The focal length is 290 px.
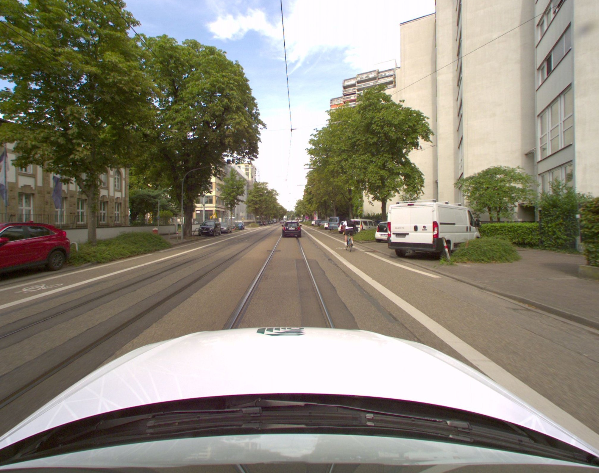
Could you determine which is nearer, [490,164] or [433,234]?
[433,234]

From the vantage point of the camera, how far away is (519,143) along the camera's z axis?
21.1m

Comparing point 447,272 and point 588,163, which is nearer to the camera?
point 447,272

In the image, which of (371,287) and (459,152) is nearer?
(371,287)

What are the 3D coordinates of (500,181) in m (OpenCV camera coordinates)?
(11.94, -3.30, 18.25)

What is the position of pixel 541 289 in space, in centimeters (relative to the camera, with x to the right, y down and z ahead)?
(503, 108, 660)

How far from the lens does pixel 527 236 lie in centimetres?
1534

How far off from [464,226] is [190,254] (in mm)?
12157

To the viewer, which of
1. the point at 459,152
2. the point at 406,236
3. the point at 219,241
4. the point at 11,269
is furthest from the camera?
the point at 459,152

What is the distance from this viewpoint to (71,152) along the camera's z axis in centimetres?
1119

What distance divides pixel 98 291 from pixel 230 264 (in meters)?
4.44

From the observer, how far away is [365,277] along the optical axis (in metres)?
8.03

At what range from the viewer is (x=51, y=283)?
24.1 feet

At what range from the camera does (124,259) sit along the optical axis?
12.4m

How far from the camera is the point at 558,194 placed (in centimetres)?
1392

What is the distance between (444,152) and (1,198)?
115 ft

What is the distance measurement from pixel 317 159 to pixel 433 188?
46.0 feet

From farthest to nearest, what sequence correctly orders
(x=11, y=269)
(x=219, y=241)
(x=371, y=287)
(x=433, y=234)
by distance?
(x=219, y=241) → (x=433, y=234) → (x=11, y=269) → (x=371, y=287)

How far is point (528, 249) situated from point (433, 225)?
702cm

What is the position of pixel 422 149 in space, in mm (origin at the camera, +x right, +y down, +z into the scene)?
(12034, -8559, 29274)

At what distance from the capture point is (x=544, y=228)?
14562 millimetres

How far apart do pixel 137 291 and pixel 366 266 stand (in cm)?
698

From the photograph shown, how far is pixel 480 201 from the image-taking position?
18888 mm
